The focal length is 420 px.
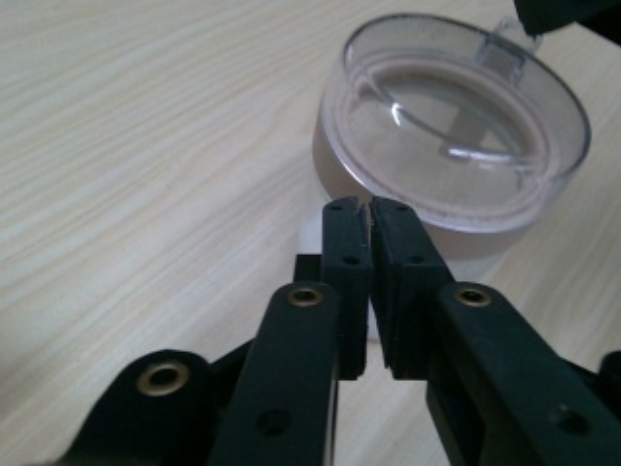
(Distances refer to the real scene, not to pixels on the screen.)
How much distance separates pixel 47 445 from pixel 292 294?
137 mm

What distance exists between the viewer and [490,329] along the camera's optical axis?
0.064 meters

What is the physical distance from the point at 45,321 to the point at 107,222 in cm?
5.1

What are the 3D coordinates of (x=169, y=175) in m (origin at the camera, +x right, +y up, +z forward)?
(-0.074, 0.030, 0.226)

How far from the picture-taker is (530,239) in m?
0.230

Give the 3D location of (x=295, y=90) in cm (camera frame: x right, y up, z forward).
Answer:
(-0.9, 9.3, 27.6)

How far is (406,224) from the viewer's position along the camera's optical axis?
9.4cm

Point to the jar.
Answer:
[457,117]

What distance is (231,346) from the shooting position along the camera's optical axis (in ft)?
0.592

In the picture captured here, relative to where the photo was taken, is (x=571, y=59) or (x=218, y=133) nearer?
(x=218, y=133)

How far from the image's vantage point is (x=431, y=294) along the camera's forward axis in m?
0.078

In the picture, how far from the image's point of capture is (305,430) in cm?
4.9

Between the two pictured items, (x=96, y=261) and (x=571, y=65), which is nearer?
(x=96, y=261)

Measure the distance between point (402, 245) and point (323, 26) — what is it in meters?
0.285

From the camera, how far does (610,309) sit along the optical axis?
21.1 centimetres

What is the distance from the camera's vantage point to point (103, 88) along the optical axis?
256 millimetres

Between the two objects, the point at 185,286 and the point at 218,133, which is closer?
the point at 185,286
